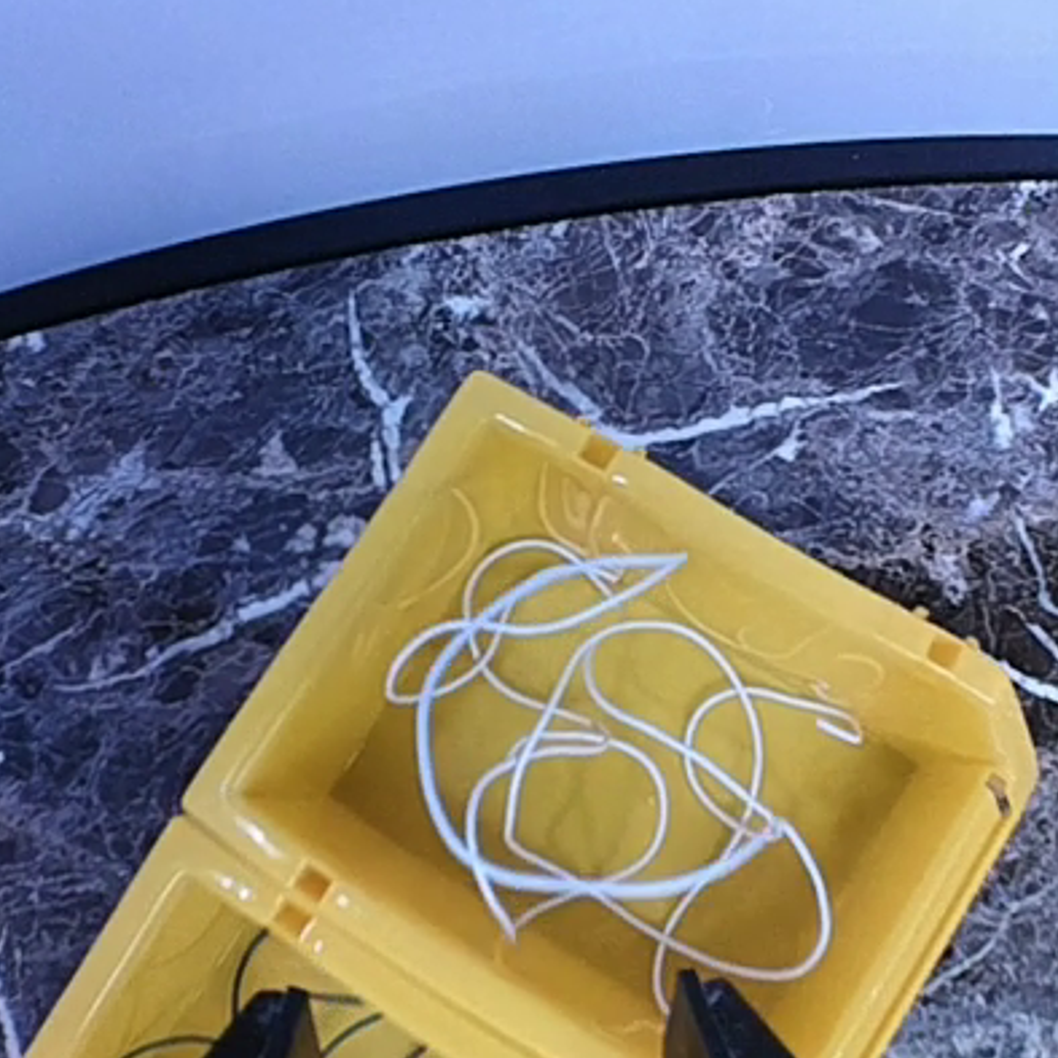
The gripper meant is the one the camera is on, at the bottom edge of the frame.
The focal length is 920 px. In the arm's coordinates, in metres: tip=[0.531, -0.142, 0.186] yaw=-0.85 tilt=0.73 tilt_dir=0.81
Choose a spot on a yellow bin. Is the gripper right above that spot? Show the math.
Yellow bin: at (430, 946)
Going straight down, the gripper lands at: (536, 905)
Gap right in the picture ≈ -0.019 m
Gap up in the picture ≈ -0.002 m
Picture right, in the arm's axes = (cos(yaw), sin(yaw)) = (cos(-0.85), sin(-0.85)) = (0.660, -0.751)
Picture up, in the arm's axes = (-sin(yaw), cos(yaw)) = (0.751, 0.660)
Move = gap right * picture right + gap up * picture up = -0.019 * (0.660, -0.751) + (-0.002) * (0.751, 0.660) = (-0.014, 0.013) m
Goal = tip + move = (0.531, -0.142) + (-0.014, 0.013) = (0.517, -0.129) m
Length of the move = sqrt((-0.014)^2 + 0.013^2) = 0.019 m
Lined up (within 0.02 m)? 0.019 < 0.02, so yes
